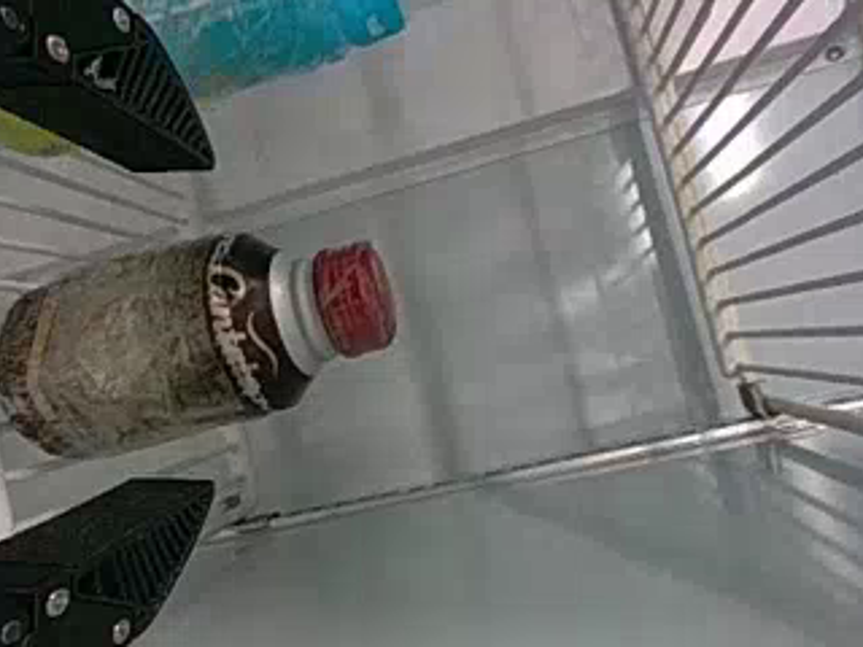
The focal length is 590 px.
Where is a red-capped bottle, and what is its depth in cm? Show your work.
Location: (173, 343)
Edges: (170, 245), (216, 425)
Size in the image = √((216 - 170)² + (425 - 245)²) = 186 px
Actual size ≈ 6.2 cm
Depth = focal length · actual size / size in the image = 590 · 6.2 / 186 = 19.7 cm
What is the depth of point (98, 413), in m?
0.185
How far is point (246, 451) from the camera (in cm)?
34.7
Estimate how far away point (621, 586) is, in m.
0.151
